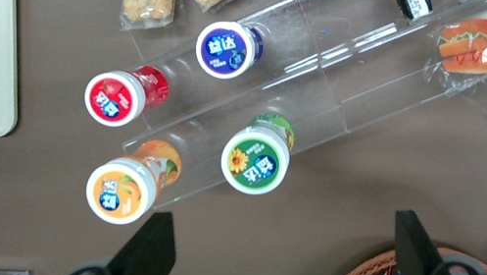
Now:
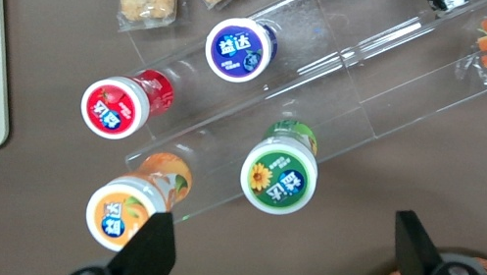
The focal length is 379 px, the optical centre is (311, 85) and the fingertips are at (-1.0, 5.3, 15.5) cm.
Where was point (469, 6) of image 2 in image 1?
[434, 15]
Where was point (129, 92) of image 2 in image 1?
[128, 85]
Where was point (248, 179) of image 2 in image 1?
[227, 162]
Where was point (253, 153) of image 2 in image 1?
[232, 140]
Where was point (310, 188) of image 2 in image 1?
[281, 171]
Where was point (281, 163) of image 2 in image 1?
[256, 149]
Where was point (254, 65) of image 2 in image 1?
[238, 63]
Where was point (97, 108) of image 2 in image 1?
[99, 98]
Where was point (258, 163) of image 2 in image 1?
[236, 148]
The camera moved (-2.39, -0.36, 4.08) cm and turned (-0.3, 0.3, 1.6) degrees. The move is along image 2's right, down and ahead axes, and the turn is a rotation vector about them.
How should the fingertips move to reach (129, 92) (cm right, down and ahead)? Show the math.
In image 1: (128, 85)
Lens distortion: small
With the camera's turn undone = (128, 85) rotated by (0.3, -0.3, -1.6) degrees = (126, 88)
Disparity in y = 88 - 92 = -4 px, too small to triangulate
Depth by eye ≈ 33.3 cm
Right of the camera = (x - centre x) * depth / focal length = (129 - 311) * 33.3 / 379 = -16.0 cm
Down from the camera = (y - centre y) * depth / focal length = (92 - 85) * 33.3 / 379 = 0.6 cm
Offset = (right, down, depth) - fingertips = (-16.0, 0.6, 33.3) - (-1.0, 5.3, 15.5) = (-15.0, -4.7, 17.8) cm
Would closing now pinch that exact spot? no
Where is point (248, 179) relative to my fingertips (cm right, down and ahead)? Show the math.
In image 1: (227, 162)
Lens distortion: small
With the camera's turn undone = (227, 162) rotated by (0.3, -0.3, -1.6) degrees = (227, 162)
Disparity in x = 227 - 248 = -21 px
Pixels from centre = 227 - 311 = -84 px
Depth = (focal length * move right - pixels from centre * move ahead) / disparity = (379 * (-2.39) - (-84) * 4.08) / (-21) = (-905.81 - (-342.72)) / (-21) = -563.09 / (-21) = 26.8 cm
Right of the camera = (x - centre x) * depth / focal length = (248 - 311) * 26.8 / 379 = -4.5 cm
Down from the camera = (y - centre y) * depth / focal length = (179 - 85) * 26.8 / 379 = 6.6 cm
Offset = (right, down, depth) - fingertips = (-4.5, 6.6, 26.8) - (-1.0, 5.3, 15.5) = (-3.5, 1.3, 11.3) cm
Would closing now pinch that exact spot? no
